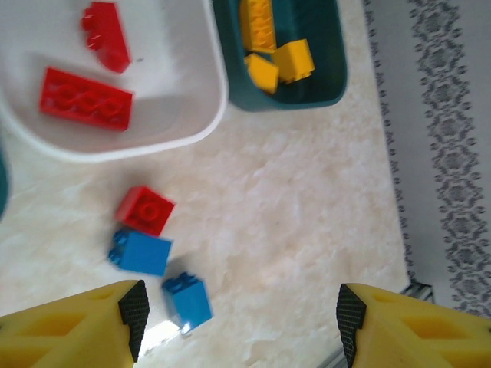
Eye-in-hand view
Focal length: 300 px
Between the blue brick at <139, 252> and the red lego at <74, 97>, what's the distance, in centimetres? About 13cm.
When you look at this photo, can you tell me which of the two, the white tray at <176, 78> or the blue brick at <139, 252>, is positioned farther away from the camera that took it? Probably the white tray.
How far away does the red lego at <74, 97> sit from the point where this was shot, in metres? That's 0.23m.
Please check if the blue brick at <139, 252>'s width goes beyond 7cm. no
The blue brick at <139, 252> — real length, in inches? I make the blue brick at <139, 252> about 2in.
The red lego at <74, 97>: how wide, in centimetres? Maybe 3cm.
